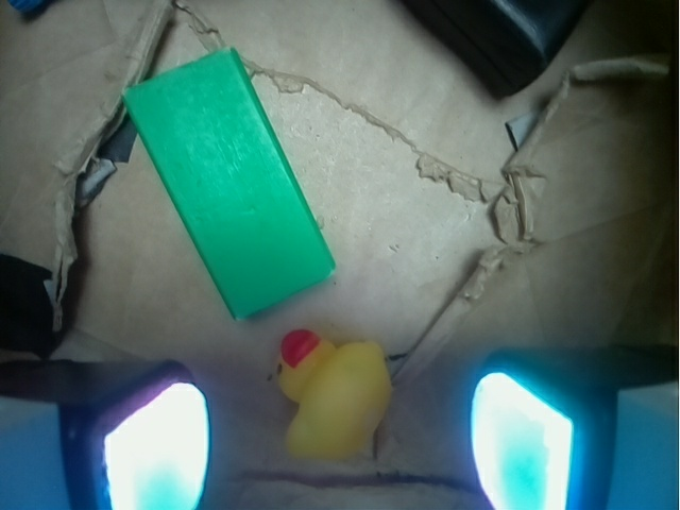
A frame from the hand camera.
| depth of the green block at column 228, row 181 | 3.3 inches |
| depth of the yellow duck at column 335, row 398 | 3.2 inches |
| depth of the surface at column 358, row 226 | 4.0 inches |
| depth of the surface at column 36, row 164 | 3.6 inches |
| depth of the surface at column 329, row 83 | 3.9 inches |
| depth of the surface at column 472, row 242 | 4.0 inches |
